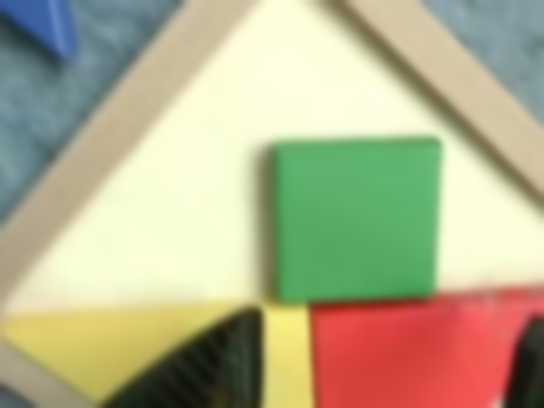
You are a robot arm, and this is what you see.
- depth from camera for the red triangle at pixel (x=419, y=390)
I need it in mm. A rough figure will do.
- 145 mm
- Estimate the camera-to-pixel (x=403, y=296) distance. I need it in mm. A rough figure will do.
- 138 mm
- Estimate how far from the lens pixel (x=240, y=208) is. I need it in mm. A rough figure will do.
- 139 mm
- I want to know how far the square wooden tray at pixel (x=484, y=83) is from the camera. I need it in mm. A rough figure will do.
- 126 mm
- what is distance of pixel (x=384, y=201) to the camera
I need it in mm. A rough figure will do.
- 132 mm
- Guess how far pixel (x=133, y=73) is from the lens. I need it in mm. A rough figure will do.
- 126 mm
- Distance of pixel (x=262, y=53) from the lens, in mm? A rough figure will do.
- 130 mm
